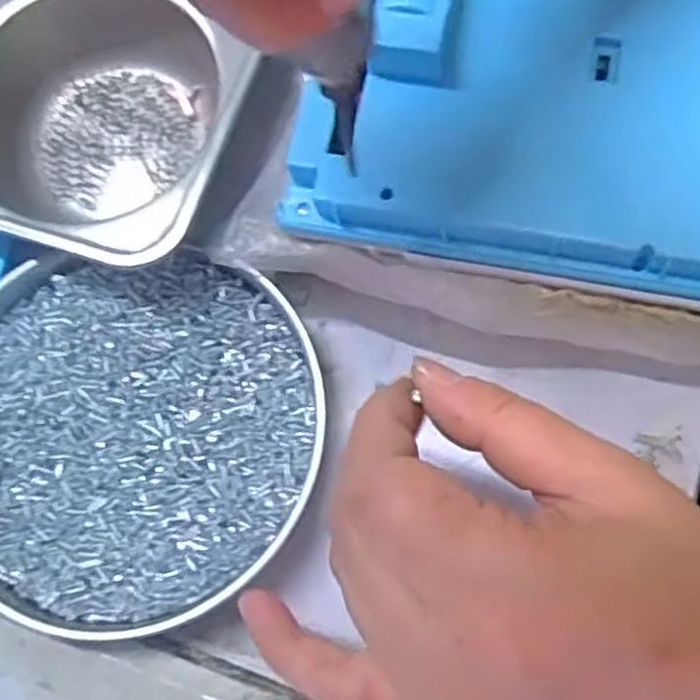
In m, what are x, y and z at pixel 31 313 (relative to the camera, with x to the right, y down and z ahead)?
(-0.115, -0.013, 0.278)

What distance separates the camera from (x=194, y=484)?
263 millimetres

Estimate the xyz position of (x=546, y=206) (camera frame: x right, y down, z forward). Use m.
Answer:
(0.062, -0.045, 0.228)

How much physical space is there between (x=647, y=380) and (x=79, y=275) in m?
0.212

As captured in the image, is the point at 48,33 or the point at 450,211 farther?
the point at 48,33

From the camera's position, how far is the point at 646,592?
0.474 ft

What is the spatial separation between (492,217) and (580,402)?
81mm

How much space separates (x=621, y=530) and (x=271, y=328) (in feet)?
0.505

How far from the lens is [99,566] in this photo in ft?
0.837

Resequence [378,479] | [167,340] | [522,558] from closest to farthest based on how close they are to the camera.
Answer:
[522,558], [378,479], [167,340]

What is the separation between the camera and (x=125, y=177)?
30.5cm

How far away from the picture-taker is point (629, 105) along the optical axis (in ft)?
0.774

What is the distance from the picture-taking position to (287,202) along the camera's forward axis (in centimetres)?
25.1

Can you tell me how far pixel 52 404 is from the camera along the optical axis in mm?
273

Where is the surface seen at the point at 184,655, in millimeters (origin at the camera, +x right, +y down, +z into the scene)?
(-56, 104, 254)

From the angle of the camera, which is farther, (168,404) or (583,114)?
(168,404)

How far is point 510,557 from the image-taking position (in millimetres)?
144

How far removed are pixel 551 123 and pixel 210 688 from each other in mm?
218

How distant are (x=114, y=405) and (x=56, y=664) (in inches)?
3.52

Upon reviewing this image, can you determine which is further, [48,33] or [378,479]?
[48,33]

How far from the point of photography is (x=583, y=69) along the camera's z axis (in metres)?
0.238

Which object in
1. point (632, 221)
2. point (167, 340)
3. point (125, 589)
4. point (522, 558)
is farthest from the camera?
point (167, 340)

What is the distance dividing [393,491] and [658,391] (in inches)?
5.73
